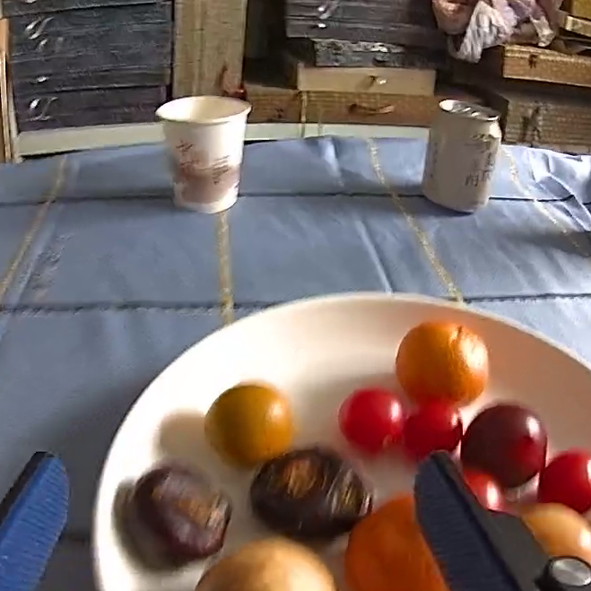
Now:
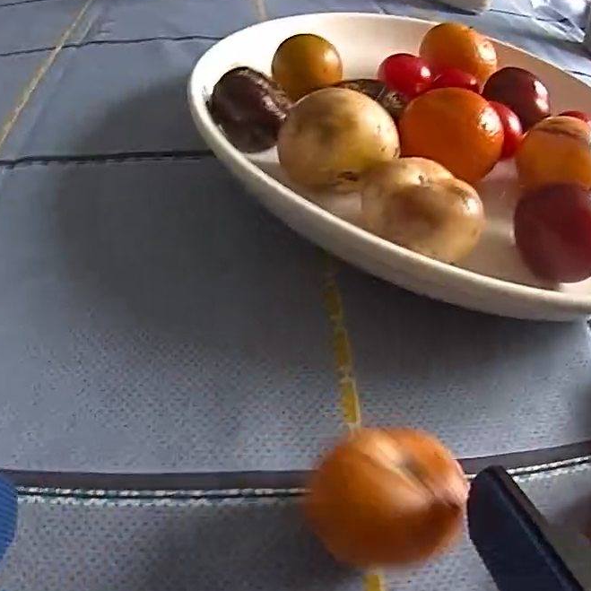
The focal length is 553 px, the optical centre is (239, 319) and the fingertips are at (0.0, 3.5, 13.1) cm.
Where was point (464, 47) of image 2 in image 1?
[447, 360]
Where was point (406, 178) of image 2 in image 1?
out of view
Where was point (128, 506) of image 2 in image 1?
out of view
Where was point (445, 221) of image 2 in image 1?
out of view
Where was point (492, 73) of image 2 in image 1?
[478, 407]
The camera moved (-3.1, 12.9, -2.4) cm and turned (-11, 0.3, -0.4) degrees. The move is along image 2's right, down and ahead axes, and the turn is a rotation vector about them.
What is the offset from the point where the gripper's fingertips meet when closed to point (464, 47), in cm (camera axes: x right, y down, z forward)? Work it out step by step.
Match in image 1: (447, 360)
Lens distortion: too large to triangulate
Depth by eye ≈ 26.4 cm
Right of the camera ≈ 12.7 cm
Down from the camera ≈ -15.2 cm
From the fingertips = (right, down, depth) − fingertips = (12.7, -15.2, 26.4) − (0.0, 3.5, 13.1) = (12.7, -18.7, 13.3) cm
Would closing now pinch that exact spot? no
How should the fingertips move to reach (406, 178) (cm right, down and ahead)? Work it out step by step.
Match in image 1: out of view, so can't triangulate
Depth by eye ≈ 17.6 cm
Right of the camera ≈ 5.6 cm
Down from the camera ≈ -4.8 cm
From the fingertips = (right, down, depth) − fingertips = (5.6, -4.8, 17.6) − (0.0, 3.5, 13.1) = (5.6, -8.3, 4.5) cm
Would closing now pinch that exact spot? no
